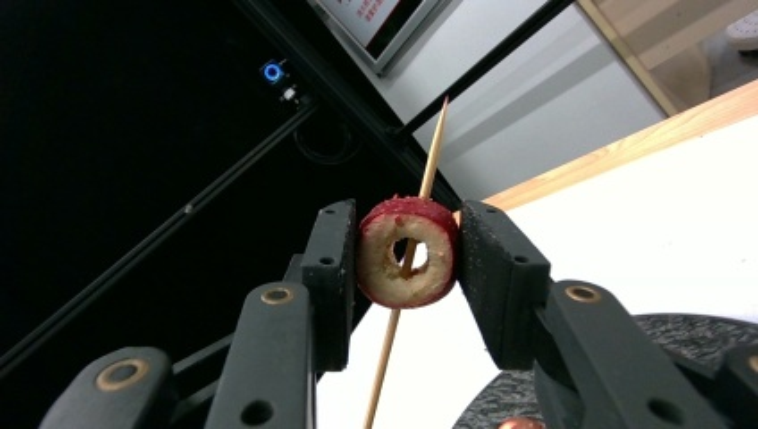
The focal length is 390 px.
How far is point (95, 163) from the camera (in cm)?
111.5
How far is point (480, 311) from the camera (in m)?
0.090
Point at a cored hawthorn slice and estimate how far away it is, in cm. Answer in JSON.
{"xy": [412, 218], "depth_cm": 10.3}
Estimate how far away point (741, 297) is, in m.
0.188
